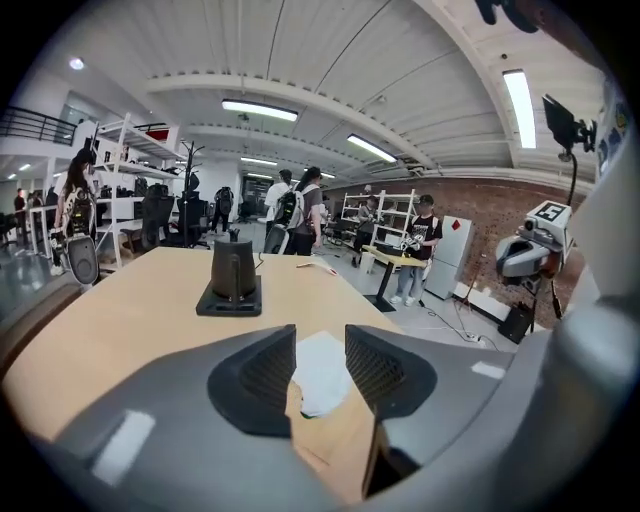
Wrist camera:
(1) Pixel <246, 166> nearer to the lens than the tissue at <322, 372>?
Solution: Nope.
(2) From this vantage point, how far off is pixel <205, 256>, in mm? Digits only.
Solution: 654
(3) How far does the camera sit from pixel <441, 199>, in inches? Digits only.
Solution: 110.6
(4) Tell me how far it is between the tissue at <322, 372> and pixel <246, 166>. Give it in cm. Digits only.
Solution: 607.3
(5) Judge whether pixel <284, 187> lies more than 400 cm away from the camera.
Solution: Nope.
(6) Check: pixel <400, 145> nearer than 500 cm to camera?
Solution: Yep.
